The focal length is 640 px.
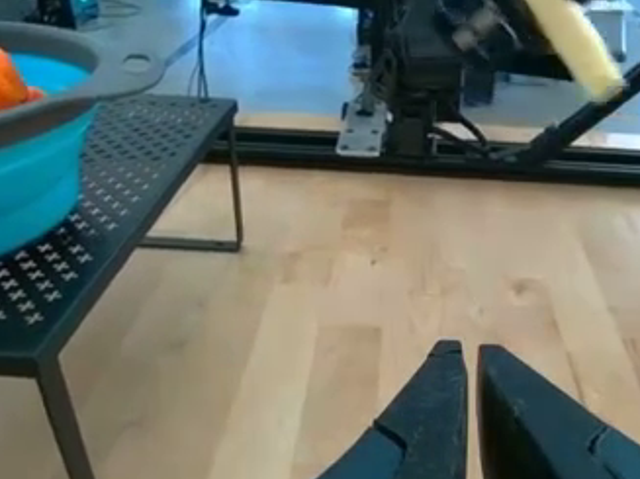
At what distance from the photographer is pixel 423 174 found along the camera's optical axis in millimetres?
725

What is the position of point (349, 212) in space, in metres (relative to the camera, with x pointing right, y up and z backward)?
(0.032, 0.028, -0.650)

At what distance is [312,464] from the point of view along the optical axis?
0.376 m

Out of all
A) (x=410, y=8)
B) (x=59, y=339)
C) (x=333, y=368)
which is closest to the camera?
(x=59, y=339)

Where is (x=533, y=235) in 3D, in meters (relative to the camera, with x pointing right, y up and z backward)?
(0.211, 0.004, -0.606)

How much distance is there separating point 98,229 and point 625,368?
1.185 feet

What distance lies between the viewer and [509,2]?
0.377m

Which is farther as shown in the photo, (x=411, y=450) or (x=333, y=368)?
(x=333, y=368)

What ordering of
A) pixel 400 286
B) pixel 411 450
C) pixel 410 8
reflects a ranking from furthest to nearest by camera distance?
pixel 410 8 > pixel 400 286 > pixel 411 450

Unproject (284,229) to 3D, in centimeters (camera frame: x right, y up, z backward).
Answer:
(-3.1, 0.9, -61.9)

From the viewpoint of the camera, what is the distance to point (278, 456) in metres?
0.382

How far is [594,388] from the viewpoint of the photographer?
1.380 feet

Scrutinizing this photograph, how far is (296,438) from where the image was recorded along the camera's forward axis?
393 mm

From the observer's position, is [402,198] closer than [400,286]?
No

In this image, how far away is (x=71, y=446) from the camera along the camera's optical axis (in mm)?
294

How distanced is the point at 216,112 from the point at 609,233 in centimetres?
39.5

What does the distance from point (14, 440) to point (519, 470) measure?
0.398m

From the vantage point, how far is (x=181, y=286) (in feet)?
1.771

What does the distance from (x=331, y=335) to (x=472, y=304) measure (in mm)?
122

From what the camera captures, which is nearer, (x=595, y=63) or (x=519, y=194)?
(x=595, y=63)

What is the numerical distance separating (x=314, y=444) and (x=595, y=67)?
0.269m

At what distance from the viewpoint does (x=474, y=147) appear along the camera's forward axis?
0.737m

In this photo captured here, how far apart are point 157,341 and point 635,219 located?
19.03 inches
